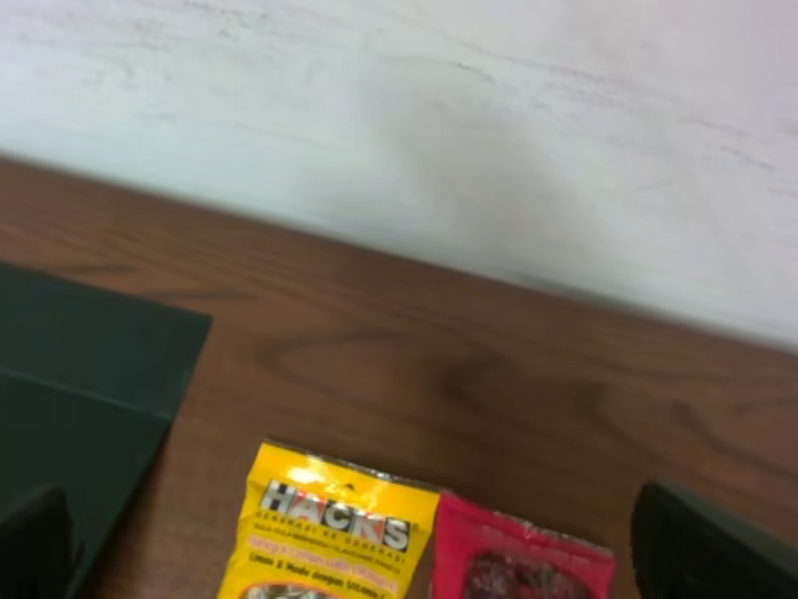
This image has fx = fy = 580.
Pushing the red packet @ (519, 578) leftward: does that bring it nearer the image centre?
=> yes
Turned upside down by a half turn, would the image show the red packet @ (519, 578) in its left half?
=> yes
